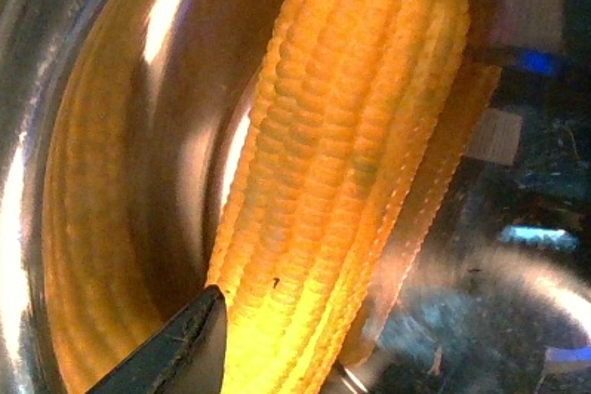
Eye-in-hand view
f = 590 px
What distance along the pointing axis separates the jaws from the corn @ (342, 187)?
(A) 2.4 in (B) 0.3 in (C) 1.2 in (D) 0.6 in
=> A
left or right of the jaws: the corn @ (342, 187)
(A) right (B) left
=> B
